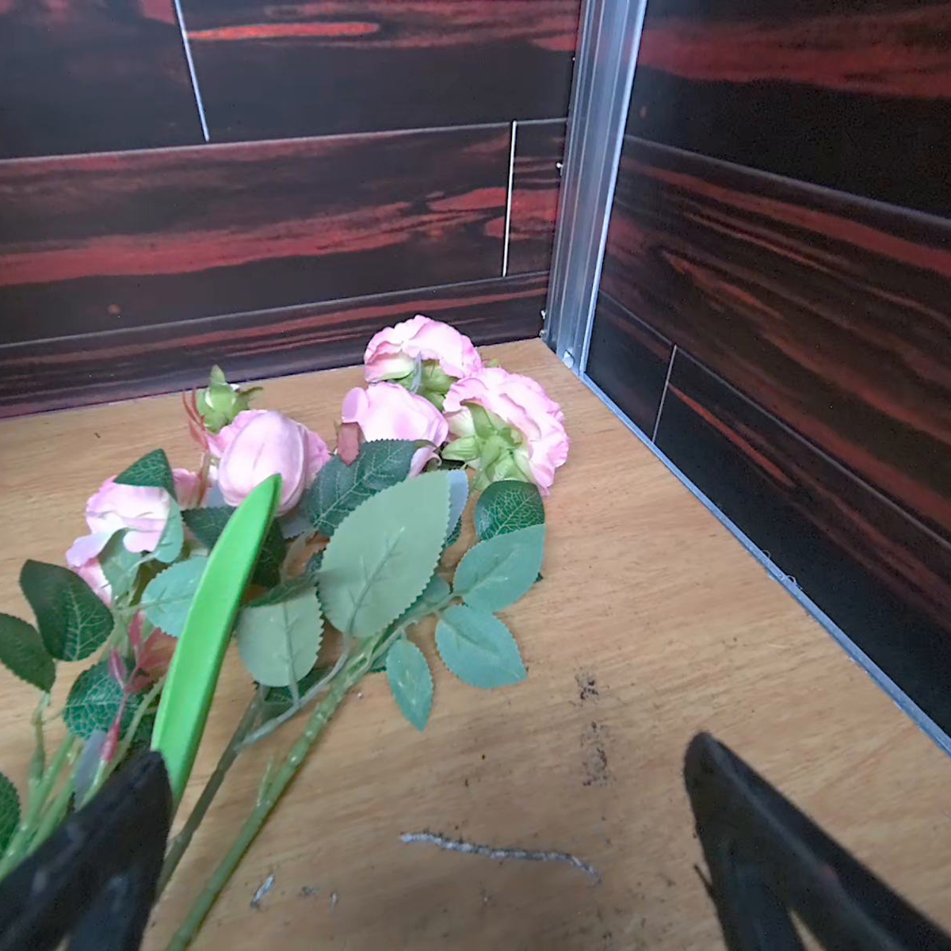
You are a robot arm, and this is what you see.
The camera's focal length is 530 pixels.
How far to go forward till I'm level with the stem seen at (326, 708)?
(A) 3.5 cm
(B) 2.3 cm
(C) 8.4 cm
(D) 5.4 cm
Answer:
(C)
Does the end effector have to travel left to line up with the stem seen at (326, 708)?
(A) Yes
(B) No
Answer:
(A)
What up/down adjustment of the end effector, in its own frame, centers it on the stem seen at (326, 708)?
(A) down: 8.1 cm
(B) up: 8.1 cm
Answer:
(A)
